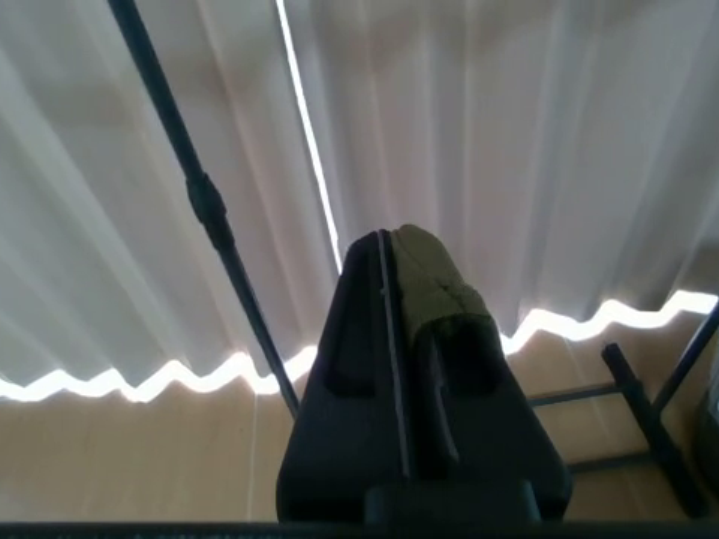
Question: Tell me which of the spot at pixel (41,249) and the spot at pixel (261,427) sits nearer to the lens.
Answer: The spot at pixel (41,249).

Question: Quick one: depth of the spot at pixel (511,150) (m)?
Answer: 0.837m.

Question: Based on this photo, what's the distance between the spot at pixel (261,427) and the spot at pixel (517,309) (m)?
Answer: 0.670m.

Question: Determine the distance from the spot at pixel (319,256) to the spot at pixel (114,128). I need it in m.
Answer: 0.420m.

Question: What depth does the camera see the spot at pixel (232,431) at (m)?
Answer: 1.156m.

